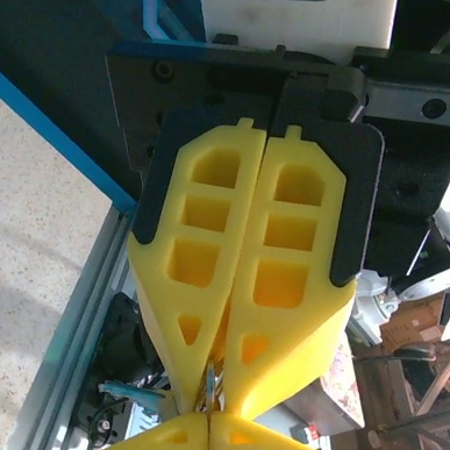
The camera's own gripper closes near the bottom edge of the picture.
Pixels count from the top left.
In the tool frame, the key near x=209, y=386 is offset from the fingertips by 0.0 cm right, 1.0 cm up and 0.4 cm forward.
